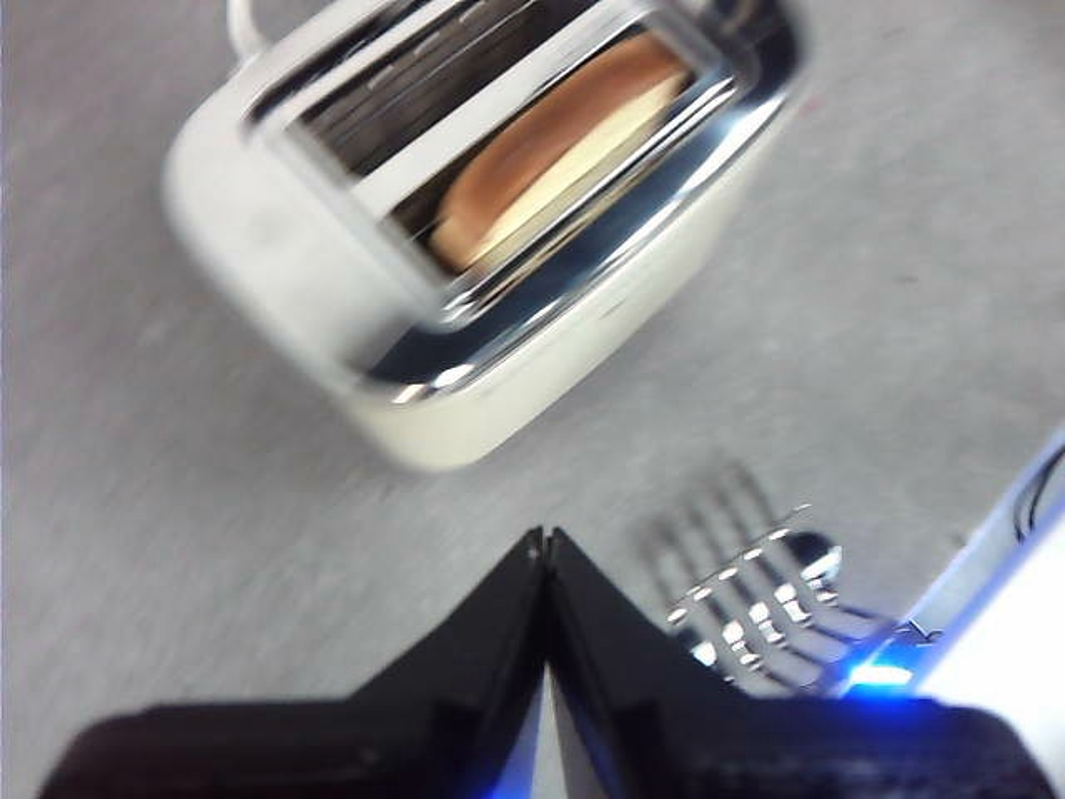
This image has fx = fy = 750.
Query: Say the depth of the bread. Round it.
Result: roughly 10 inches
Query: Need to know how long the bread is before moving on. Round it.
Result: roughly 4 inches
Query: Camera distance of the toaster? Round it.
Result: roughly 11 inches
